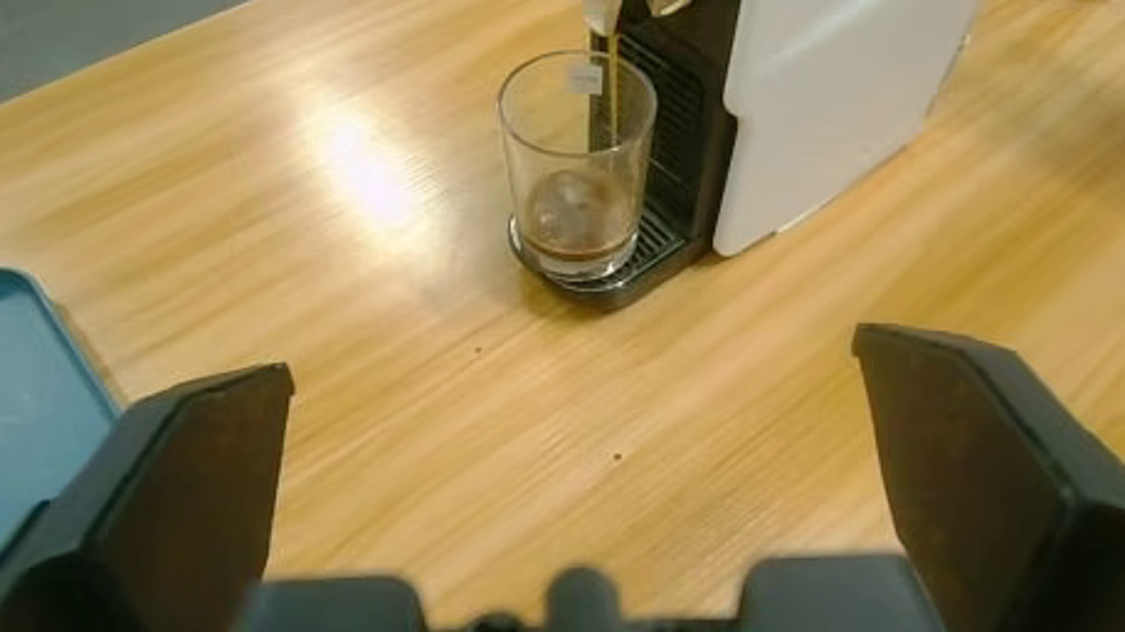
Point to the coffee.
(x=578, y=228)
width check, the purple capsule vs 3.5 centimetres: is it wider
No purple capsule in this image
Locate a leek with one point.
No leek in view
